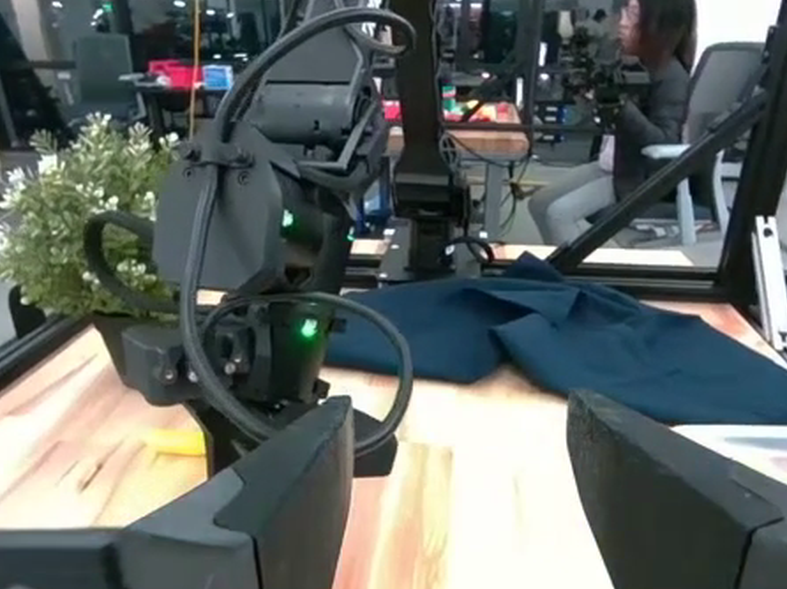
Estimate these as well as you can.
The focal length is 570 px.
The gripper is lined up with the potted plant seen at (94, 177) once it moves 23.8 cm left and 1.1 cm up.
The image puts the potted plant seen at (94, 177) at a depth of 41.4 cm.
